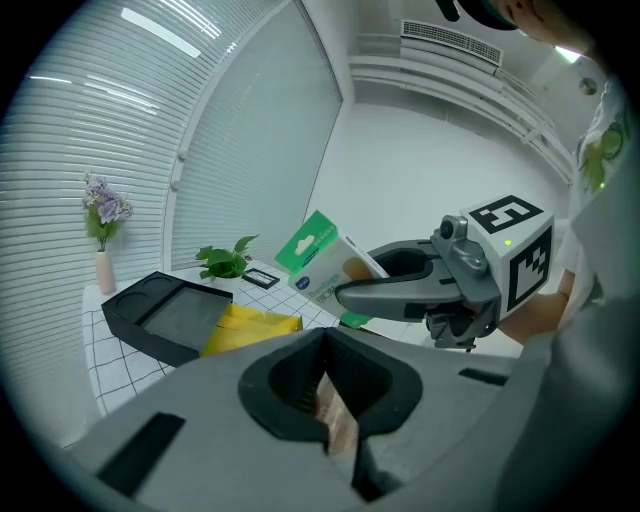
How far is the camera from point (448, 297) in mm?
87

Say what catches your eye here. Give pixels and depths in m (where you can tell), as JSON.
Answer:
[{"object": "package", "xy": [318, 254], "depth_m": 0.123}, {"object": "container", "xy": [161, 314]}]

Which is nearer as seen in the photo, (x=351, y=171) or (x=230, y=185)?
(x=230, y=185)

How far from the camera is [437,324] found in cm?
11.4

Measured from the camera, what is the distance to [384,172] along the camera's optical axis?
1.181 meters

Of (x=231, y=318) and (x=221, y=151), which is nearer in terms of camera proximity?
(x=231, y=318)

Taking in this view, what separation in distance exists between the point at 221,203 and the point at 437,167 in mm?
1659

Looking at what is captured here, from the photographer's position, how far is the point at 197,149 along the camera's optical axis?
1.324 ft

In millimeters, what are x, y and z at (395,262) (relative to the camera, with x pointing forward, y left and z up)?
(163, -84, -8)

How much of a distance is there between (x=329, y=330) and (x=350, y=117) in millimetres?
1826

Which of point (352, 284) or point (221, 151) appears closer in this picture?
point (352, 284)

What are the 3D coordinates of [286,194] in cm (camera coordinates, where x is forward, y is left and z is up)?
(104.4, 25.7, 44.8)

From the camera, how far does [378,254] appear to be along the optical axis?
16.6cm

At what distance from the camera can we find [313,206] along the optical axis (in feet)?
4.553

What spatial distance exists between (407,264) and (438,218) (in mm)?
1358

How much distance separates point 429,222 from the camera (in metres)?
1.124

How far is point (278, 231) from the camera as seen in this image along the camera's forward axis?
1.116 metres

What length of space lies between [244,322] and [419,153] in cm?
171.3
